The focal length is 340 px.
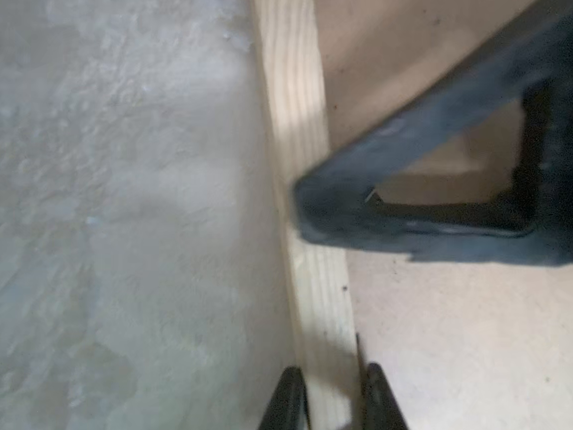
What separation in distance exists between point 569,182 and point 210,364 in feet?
0.343

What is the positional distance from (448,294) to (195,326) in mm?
76

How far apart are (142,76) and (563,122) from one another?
103 millimetres

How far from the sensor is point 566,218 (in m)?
0.080

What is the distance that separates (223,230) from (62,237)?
3.8cm

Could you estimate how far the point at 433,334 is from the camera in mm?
103

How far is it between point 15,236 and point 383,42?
0.347 ft

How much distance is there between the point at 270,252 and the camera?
97 millimetres

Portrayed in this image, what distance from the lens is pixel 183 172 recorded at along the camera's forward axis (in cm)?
9.3

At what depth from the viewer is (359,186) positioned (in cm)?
7.7

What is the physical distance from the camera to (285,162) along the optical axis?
0.086 meters

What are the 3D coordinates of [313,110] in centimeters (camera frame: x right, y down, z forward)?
(0.7, -2.5, 8.5)

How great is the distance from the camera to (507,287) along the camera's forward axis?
0.104m

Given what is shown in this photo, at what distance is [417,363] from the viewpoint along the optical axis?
0.339 ft

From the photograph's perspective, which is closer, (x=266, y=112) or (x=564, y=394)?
(x=266, y=112)

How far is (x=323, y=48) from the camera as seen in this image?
92 mm

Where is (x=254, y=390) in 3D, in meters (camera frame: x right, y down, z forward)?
(-0.008, 0.046, 0.101)

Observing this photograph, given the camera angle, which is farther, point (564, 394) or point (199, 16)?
point (564, 394)

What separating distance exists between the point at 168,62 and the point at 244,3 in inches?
0.99

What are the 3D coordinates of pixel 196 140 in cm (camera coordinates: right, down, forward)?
(-2.3, -1.9, 9.3)
